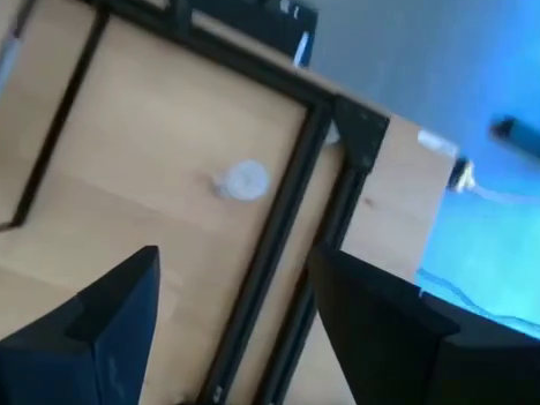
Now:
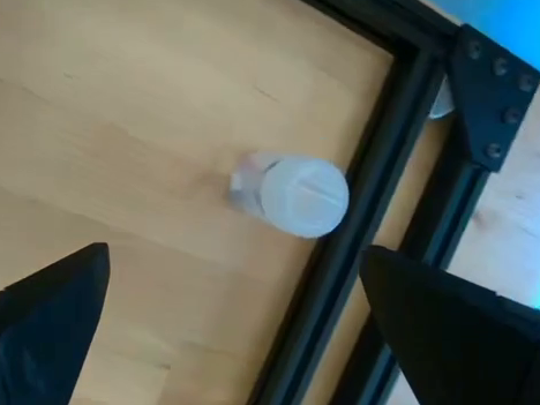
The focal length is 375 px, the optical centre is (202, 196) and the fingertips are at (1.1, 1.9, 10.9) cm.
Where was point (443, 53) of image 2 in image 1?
[329, 108]
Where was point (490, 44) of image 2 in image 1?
[355, 103]
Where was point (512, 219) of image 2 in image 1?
[390, 204]
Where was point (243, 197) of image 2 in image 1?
[220, 188]
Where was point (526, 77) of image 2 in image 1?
[379, 120]
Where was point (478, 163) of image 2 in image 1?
[357, 168]
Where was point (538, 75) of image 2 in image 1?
[385, 119]
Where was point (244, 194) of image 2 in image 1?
[220, 186]
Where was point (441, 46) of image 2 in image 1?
[327, 104]
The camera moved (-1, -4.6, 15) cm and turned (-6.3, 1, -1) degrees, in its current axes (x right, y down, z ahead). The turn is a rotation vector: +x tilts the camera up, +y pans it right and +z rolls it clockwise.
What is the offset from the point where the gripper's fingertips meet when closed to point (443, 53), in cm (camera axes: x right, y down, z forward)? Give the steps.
In image 1: (329, 108)
Lens distortion: small
Corrected for the turn = (329, 108) rotated by (6.3, -1, 1) degrees = (328, 66)
Disparity in x = 328 − 443 = -115 px
Pixels from centre = 328 − 202 = 126 px
Depth = (focal length × move right − pixels from centre × move ahead) / disparity = (375 × (-1) − 126 × 15) / (-115) = (-375 − 1890) / (-115) = -2265 / (-115) = 19.7 cm
Right of the camera ≈ 12.9 cm
Down from the camera ≈ -7.6 cm
Offset = (right, down, depth) − fingertips = (12.9, -7.6, 19.7) − (1.1, 1.9, 10.9) = (11.8, -9.5, 8.8) cm
Between the fingers? no
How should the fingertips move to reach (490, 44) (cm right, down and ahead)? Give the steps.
In image 1: (355, 103)
Lens distortion: small
Corrected for the turn = (355, 103) rotated by (6.3, -1, 1) degrees = (354, 61)
Disparity in x = 354 − 490 = -136 px
Pixels from centre = 354 − 202 = 152 px
Depth = (focal length × move right − pixels from centre × move ahead) / disparity = (375 × (-1) − 152 × 15) / (-136) = (-375 − 2280) / (-136) = -2655 / (-136) = 19.5 cm
Right of the camera ≈ 15.2 cm
Down from the camera ≈ -8.1 cm
Offset = (right, down, depth) − fingertips = (15.2, -8.1, 19.5) − (1.1, 1.9, 10.9) = (14.1, -10.0, 8.6) cm
Between the fingers? no
